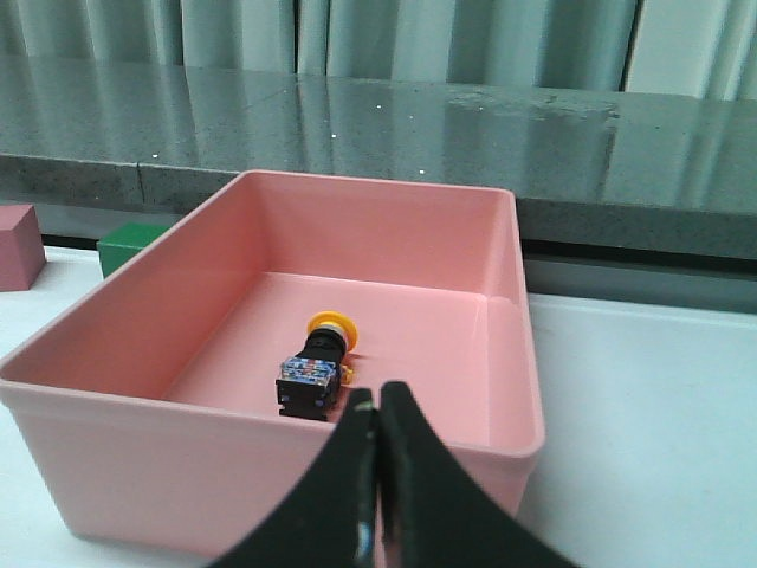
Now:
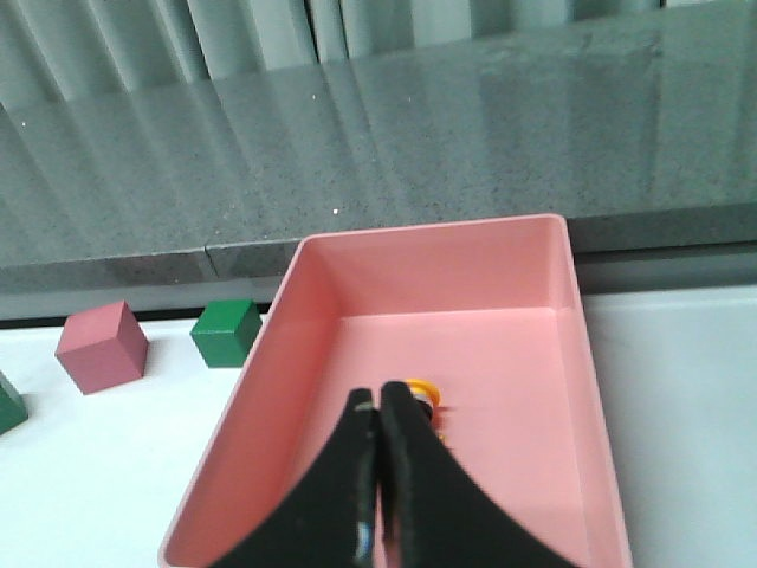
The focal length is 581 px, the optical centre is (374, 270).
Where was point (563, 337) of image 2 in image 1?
[493, 309]
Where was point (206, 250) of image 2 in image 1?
[138, 166]
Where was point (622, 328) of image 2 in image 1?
[552, 320]
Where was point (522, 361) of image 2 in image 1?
[447, 330]
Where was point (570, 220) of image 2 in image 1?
[519, 200]
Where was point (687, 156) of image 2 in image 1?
[634, 176]
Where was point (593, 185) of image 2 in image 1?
[543, 180]
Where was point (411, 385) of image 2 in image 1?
[328, 318]
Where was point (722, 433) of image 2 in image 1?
[640, 415]
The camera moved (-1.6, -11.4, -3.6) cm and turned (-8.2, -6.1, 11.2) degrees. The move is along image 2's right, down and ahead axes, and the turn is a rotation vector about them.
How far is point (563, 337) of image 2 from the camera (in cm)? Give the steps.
Match in image 1: (493, 309)
Lens distortion: small
With the camera's turn undone = (493, 309) rotated by (8.2, 6.1, -11.2) degrees = (557, 195)
Shift in y = 195 − 337 = -142 px
Pixels from centre = 195 − 270 = -75 px
Depth = (focal length × move down − pixels from centre × move ahead) ÷ shift = (581 × (-11.4) − (-75) × (-3.6)) ÷ (-142) = (-6623.4 − 270) ÷ (-142) = -6893.4 ÷ (-142) = 48.5 cm
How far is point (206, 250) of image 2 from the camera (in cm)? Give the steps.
Match in image 1: (138, 166)
Lens distortion: small
With the camera's turn undone = (138, 166) rotated by (8.2, 6.1, -11.2) degrees = (178, 126)
Shift in y = 126 − 250 = -124 px
Pixels from centre = 126 − 270 = -144 px
Depth = (focal length × move down − pixels from centre × move ahead) ÷ shift = (581 × (-11.4) − (-144) × (-3.6)) ÷ (-124) = (-6623.4 − 518.4) ÷ (-124) = -7141.8 ÷ (-124) = 57.6 cm
